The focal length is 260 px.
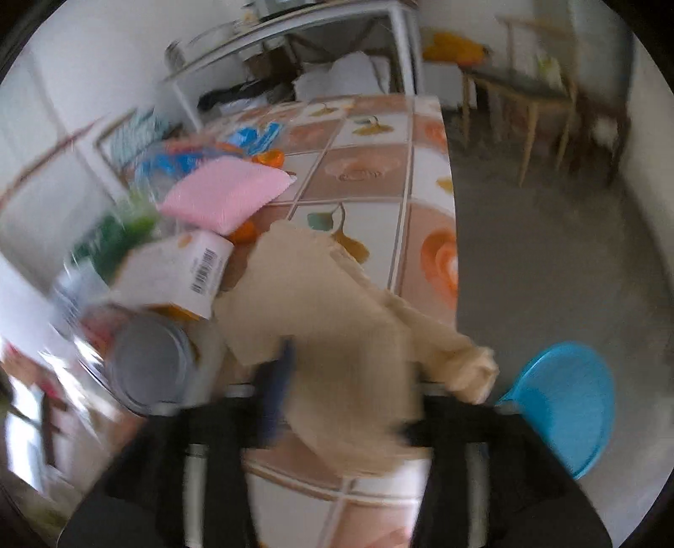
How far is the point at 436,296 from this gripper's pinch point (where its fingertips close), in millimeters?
64

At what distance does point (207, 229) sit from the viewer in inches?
6.82

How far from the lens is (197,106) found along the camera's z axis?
1060mm

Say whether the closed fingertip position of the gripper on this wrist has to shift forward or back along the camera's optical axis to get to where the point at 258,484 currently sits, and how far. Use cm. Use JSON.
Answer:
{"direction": "back", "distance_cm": 3.8}

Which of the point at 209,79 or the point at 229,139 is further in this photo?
the point at 209,79

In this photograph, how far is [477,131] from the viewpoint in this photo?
1.09m

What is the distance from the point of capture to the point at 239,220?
183mm

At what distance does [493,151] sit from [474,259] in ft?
2.31

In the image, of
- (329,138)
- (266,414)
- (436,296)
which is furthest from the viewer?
(329,138)

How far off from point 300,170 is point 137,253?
173 millimetres

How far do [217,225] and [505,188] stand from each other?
1.04 meters

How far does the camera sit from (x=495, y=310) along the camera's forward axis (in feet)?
1.91

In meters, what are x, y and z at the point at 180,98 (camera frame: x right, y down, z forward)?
(-0.806, -0.947, 0.935)

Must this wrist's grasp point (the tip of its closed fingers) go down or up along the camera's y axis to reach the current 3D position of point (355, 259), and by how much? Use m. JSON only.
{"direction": "up", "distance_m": 0.049}

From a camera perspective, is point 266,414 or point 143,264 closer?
point 266,414

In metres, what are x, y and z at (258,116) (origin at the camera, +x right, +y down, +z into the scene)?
(-0.148, -0.319, 0.422)

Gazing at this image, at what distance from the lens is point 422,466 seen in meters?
0.09

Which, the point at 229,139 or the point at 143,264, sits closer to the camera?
the point at 143,264

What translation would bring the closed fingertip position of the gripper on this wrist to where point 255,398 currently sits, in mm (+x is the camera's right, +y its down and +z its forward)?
(-26, 1, -56)

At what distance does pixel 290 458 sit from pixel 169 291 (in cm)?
12.1

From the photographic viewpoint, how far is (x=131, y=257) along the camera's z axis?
0.583 ft

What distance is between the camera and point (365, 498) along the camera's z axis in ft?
0.27

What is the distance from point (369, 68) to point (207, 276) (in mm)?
1477

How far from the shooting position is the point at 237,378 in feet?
0.42

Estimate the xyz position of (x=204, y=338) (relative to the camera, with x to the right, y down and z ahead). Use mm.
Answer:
(-83, 38, 148)

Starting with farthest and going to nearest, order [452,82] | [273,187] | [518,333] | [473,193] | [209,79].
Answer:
[209,79], [452,82], [473,193], [518,333], [273,187]

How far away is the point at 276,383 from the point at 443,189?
0.616 feet
